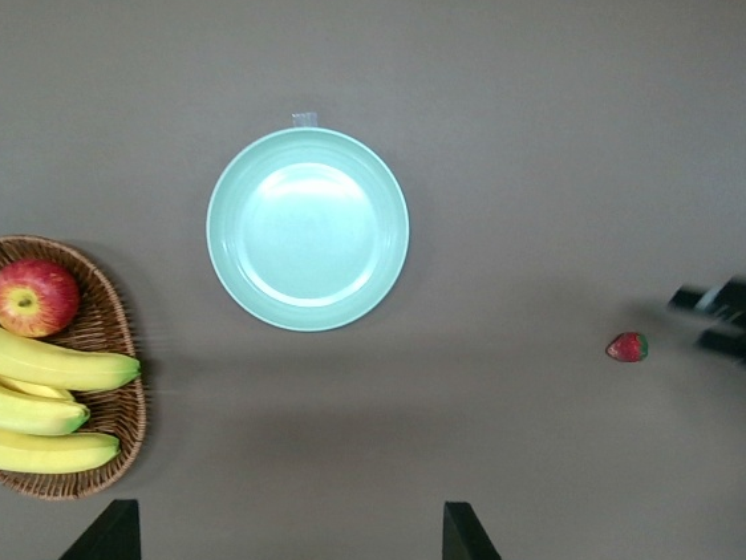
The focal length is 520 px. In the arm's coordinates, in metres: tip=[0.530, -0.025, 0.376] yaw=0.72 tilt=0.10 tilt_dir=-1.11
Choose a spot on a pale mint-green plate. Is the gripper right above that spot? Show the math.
Pale mint-green plate: at (308, 222)
Spot straight below the gripper: (323, 314)
Offset right in the picture ≈ -0.013 m
Offset up in the picture ≈ 0.093 m
Picture right, in the arm's axes = (cos(yaw), sin(yaw)) = (cos(0.72), sin(0.72)) = (0.752, 0.659)
Picture up, in the arm's axes = (-sin(yaw), cos(yaw)) = (-0.659, 0.752)
Move = offset right × picture right + offset up × picture up = -0.013 × (0.752, 0.659) + 0.093 × (-0.659, 0.752) = (-0.071, 0.061) m
Goal = tip + move = (0.530, -0.025) + (-0.071, 0.061) = (0.459, 0.036) m
Length of the move = √((-0.071)² + 0.061²) = 0.094 m
Lined up (within 0.02 m)? 0.094 ≥ 0.02, so no
